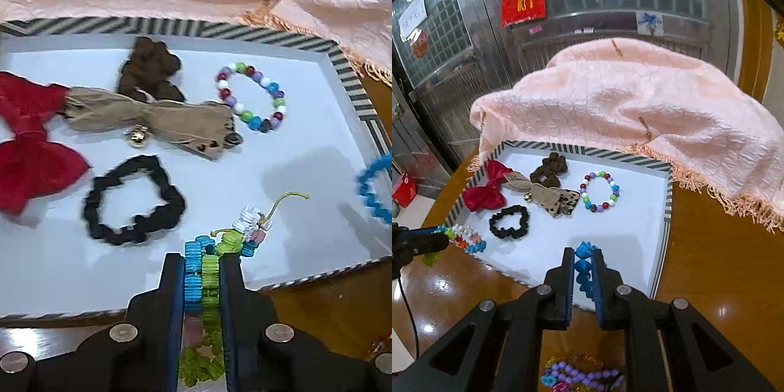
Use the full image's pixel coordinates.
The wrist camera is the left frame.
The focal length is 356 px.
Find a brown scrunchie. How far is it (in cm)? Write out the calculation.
Location: (149, 71)
Edge pixels: (121, 68), (180, 69)
Size in the image = sqrt((180 - 121)**2 + (69 - 68)**2) = 59 px
True size ~ 4.8 cm
Distance from the camera = focal length * true size / size in the image = 356 * 4.8 / 59 = 29.0 cm
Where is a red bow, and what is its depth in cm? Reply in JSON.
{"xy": [24, 155], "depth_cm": 20.7}
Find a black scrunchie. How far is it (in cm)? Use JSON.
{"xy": [134, 207], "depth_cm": 23.6}
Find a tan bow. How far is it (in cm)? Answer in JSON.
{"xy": [157, 123], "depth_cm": 24.9}
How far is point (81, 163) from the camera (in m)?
0.227
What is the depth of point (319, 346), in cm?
7.3
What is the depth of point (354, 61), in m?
0.394
